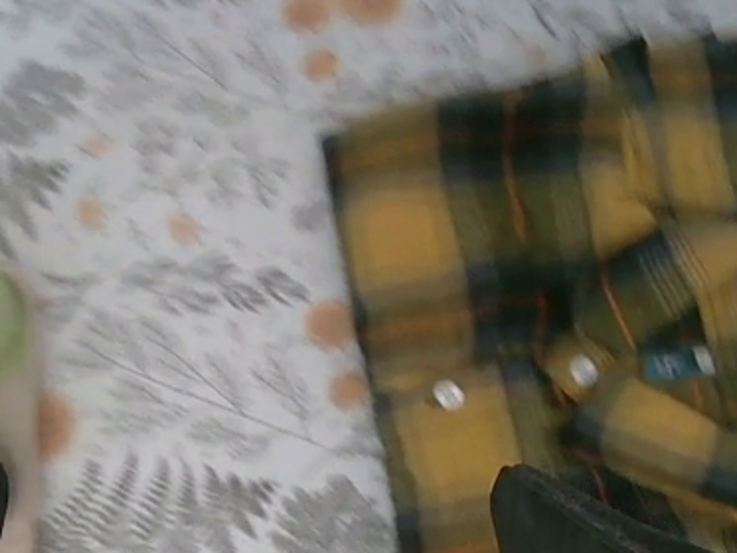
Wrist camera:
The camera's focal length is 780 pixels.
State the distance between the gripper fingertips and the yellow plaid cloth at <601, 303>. About 30.3 cm
